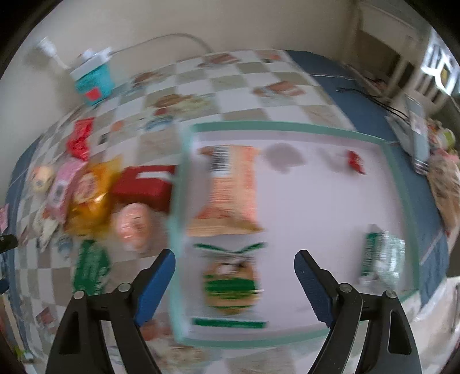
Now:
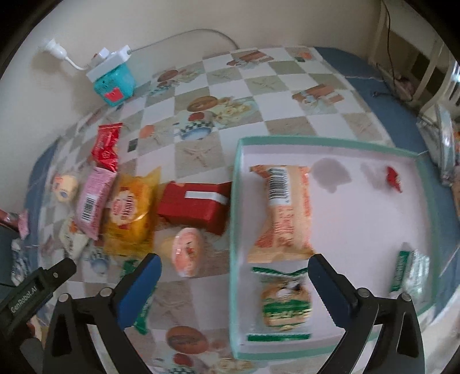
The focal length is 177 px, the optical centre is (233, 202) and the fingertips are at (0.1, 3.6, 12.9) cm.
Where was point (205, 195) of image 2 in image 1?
[154, 174]
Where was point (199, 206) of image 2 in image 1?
[148, 184]
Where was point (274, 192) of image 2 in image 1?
[214, 166]
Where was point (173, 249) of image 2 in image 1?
[121, 223]
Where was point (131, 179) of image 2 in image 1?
[96, 164]
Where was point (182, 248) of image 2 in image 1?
[130, 222]
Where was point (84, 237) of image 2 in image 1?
[54, 223]
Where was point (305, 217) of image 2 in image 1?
[246, 190]
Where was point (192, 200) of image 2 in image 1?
[142, 179]
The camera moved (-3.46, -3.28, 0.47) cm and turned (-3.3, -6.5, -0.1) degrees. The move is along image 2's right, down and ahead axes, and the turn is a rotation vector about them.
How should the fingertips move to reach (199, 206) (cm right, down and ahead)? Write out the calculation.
Same point in image 1: (148, 184)
Lens distortion: too large to triangulate
Depth ≈ 17.2 cm
Right of the camera = (x - centre x) · depth / focal length = (199 - 233) · 17.2 / 177 = -3.3 cm
Down from the camera = (y - centre y) · depth / focal length = (206 - 202) · 17.2 / 177 = 0.4 cm
Offset = (right, down, depth) - fingertips = (-3.3, 0.4, 17.2) - (0.1, 3.6, 12.9) = (-3.4, -3.2, 4.3) cm
If I closed now, would that point be between the fingertips? no
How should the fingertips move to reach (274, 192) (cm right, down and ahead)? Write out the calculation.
Same point in image 1: (214, 166)
Lens distortion: small
Without the rotation = (214, 166) rotated by (3.3, 6.5, 0.1) degrees = (234, 155)
Disparity in x = 234 - 274 = -40 px
Pixels from centre = 234 - 233 = 1 px
Depth = (focal length · move right - pixels from centre · move ahead) / disparity = (177 · (-3.46) - 1 · 0.47) / (-40) = (-612.42 - 0.47) / (-40) = -612.89 / (-40) = 15.3 cm
Right of the camera = (x - centre x) · depth / focal length = (274 - 233) · 15.3 / 177 = 3.5 cm
Down from the camera = (y - centre y) · depth / focal length = (192 - 202) · 15.3 / 177 = -0.9 cm
Offset = (right, down, depth) - fingertips = (3.5, -0.9, 15.3) - (0.1, 3.6, 12.9) = (3.4, -4.5, 2.4) cm
If I closed now, would that point be between the fingertips? no
